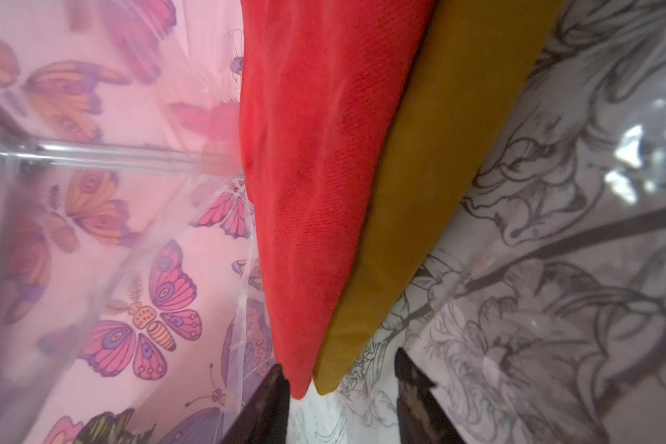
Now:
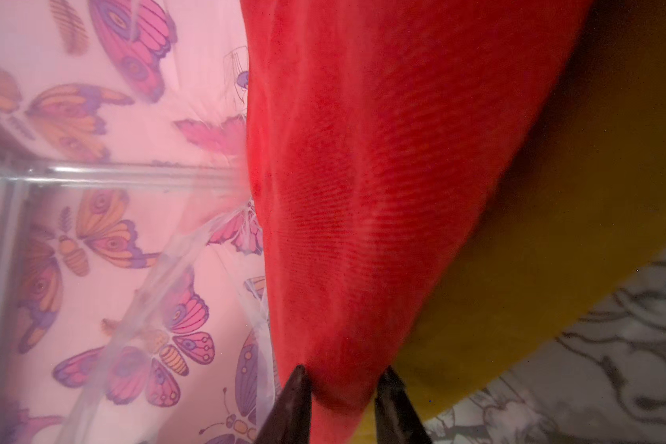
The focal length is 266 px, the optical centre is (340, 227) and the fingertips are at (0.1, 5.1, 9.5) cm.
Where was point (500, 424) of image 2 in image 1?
[437, 296]
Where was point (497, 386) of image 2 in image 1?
[434, 264]
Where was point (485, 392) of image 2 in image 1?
[427, 275]
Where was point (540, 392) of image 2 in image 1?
[461, 257]
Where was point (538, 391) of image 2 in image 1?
[460, 257]
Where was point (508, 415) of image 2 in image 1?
[442, 286]
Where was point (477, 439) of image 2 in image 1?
[424, 316]
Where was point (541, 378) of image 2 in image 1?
[460, 243]
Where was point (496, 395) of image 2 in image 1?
[435, 274]
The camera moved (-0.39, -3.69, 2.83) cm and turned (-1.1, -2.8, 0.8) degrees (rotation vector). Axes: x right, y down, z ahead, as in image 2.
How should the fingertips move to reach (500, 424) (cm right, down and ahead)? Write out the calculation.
Match in image 1: (437, 296)
Lens distortion: small
Without the rotation = (437, 296) rotated by (1.1, 2.8, -0.8) degrees = (452, 290)
Shift in y = 290 - 424 = -134 px
Pixels from centre = 290 - 227 = 63 px
Depth = (focal length * move down - pixels from centre * move ahead) / shift = (266 * (-3.69) - 63 * 2.83) / (-134) = (-981.54 - 178.29) / (-134) = -1159.83 / (-134) = 8.7 cm
Right of the camera ~ 5.2 cm
Down from the camera ~ 6.0 cm
Offset = (right, down, depth) - fingertips = (5.2, 6.0, 8.7) - (0.1, 5.1, 9.5) = (5.1, 0.9, -0.8) cm
If I closed now, would that point be between the fingertips? no
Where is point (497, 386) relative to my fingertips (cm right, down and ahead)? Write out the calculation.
Match in image 1: (434, 264)
Lens distortion: small
Without the rotation = (434, 264) rotated by (1.1, 2.8, -0.8) degrees = (449, 258)
Shift in y = 258 - 386 = -128 px
Pixels from centre = 258 - 227 = 31 px
Depth = (focal length * move down - pixels from centre * move ahead) / shift = (266 * (-3.69) - 31 * 2.83) / (-128) = (-981.54 - 87.73) / (-128) = -1069.27 / (-128) = 8.4 cm
Right of the camera ~ 5.0 cm
Down from the camera ~ 4.6 cm
Offset = (right, down, depth) - fingertips = (5.0, 4.6, 8.4) - (0.1, 5.1, 9.5) = (4.9, -0.5, -1.1) cm
If I closed now, would that point be between the fingertips? maybe
